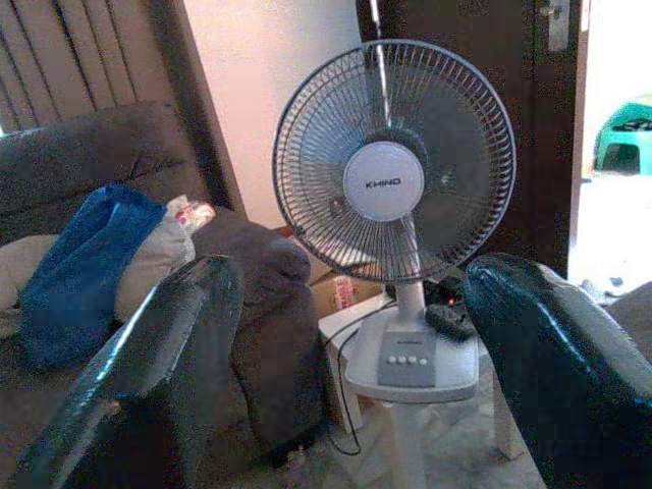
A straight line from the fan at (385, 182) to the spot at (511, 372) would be 46.0 centimetres long.
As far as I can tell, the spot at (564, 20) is 102.7 centimetres from the camera.
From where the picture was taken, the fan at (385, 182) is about 53.0 centimetres away.
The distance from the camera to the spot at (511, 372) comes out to 8.2 centimetres.
